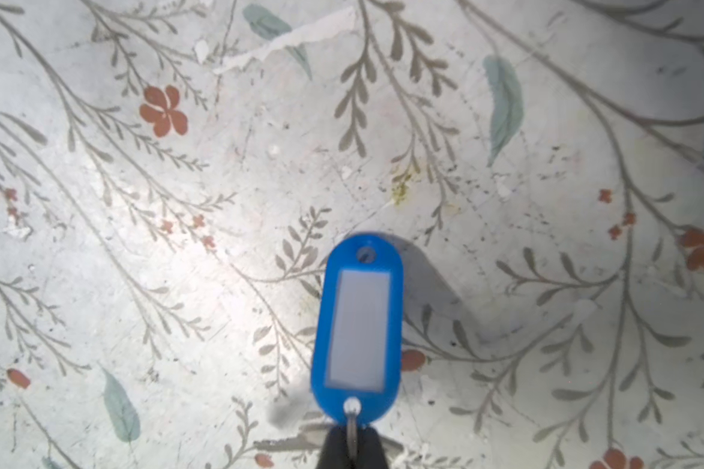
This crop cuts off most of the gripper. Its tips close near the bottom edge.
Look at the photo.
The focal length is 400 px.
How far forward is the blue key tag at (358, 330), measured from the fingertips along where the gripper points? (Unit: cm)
~2.1 cm.
